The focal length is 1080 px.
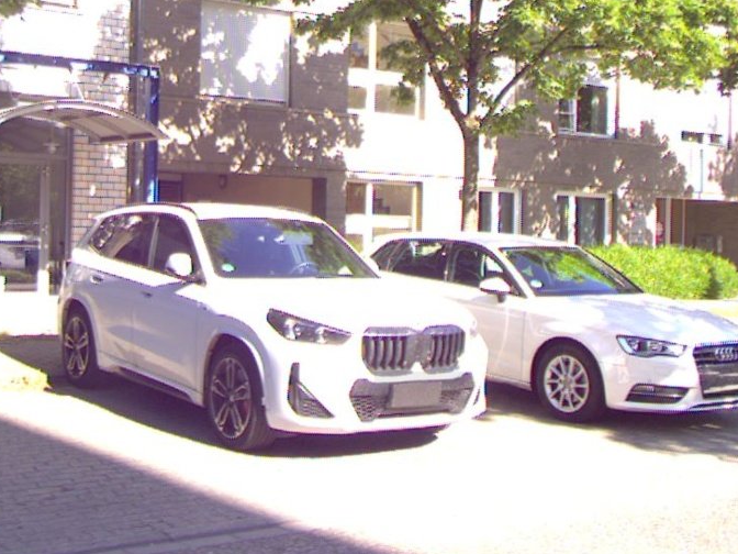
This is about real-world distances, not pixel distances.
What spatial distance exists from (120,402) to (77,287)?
129 cm

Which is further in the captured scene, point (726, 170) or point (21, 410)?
point (726, 170)

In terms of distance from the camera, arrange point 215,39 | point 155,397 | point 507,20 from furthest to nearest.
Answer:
point 215,39, point 507,20, point 155,397

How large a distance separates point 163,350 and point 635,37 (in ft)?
35.7

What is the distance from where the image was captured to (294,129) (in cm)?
2084

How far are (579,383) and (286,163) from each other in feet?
41.2

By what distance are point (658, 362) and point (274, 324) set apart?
129 inches

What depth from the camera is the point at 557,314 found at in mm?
9124

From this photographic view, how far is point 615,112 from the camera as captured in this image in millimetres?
26915

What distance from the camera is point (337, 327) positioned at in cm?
704

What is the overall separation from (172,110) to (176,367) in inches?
470

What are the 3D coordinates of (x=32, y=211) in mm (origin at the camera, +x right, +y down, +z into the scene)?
(-5737, -1050, 17790)

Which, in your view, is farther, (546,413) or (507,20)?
(507,20)

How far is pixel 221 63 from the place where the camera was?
1994cm

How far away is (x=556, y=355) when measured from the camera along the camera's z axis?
359 inches

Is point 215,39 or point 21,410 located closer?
point 21,410

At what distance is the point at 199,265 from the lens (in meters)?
7.79

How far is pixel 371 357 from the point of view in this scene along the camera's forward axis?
7112mm

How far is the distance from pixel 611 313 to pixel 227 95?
1228cm

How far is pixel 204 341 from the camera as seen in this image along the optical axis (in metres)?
7.41

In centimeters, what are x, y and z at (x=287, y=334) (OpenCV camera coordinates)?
(-54, 35, 690)

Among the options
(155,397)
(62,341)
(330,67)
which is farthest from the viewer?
(330,67)

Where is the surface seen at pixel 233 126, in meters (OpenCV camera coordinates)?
(-2.54, -2.69, 19.95)
